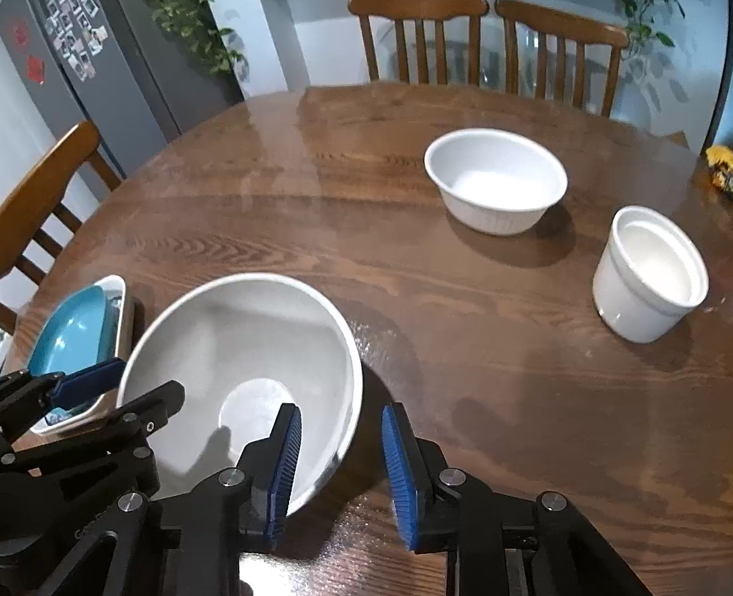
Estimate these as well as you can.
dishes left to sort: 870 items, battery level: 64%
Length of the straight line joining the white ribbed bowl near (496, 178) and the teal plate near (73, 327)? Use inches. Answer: I get 17.4 inches.
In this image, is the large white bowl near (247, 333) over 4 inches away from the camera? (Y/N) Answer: Y
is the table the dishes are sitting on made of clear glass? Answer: no, the table has a brown wood-grain top.
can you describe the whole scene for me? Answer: a dark brown table holds some white bowls, a white cup-like pot and a stack of dishes with a teal one on top. black gripper fingers with blue pads reach in from the bottom. wooden chairs, some green leaves and a grey fridge are around the table.
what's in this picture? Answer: a few bowls and dishes sit on a round brown table, with black gripper parts in the foreground.
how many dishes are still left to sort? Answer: 870 items
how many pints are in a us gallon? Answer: 8 pints
